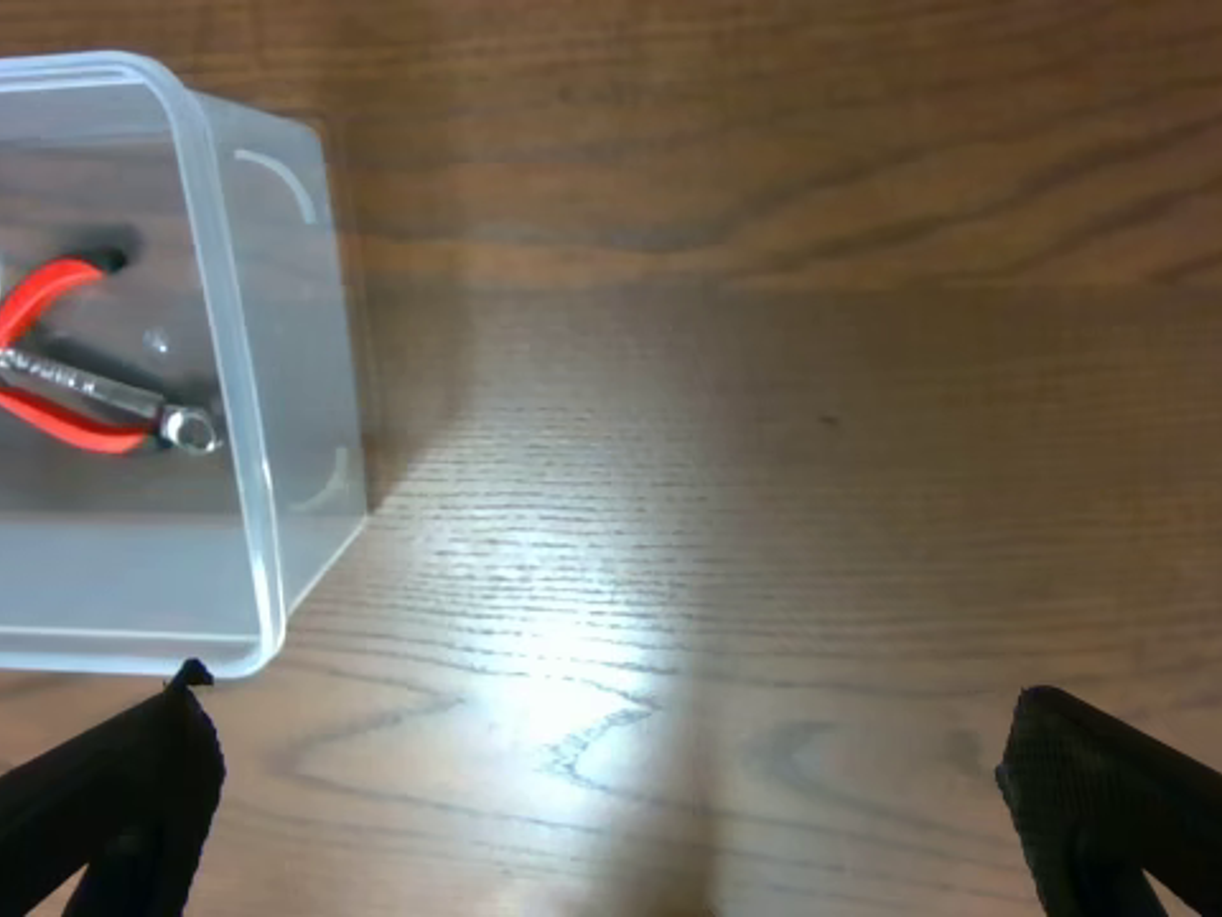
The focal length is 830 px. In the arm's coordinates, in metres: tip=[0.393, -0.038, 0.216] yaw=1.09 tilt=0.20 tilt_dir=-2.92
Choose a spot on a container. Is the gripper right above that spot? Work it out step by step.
Container: at (42, 556)
Spot straight below the gripper: (686, 386)
Offset right in the picture ~ -0.276 m
Offset up in the picture ~ -0.083 m
Picture right, in the arm's axes = (cos(yaw), sin(yaw)) = (cos(1.09), sin(1.09)) = (0.462, 0.887)
Picture up, in the arm's axes = (-sin(yaw), cos(yaw)) = (-0.887, 0.462)
Move = offset right * picture right + offset up * picture up = -0.276 * (0.462, 0.887) + (-0.083) * (-0.887, 0.462) = (-0.054, -0.283) m
New position = tip + move = (0.393, -0.038) + (-0.054, -0.283) = (0.339, -0.321) m
Length of the move = sqrt((-0.054)**2 + (-0.283)**2) = 0.288 m
Lined up (within 0.02 m)? 0.288 >= 0.02, so no
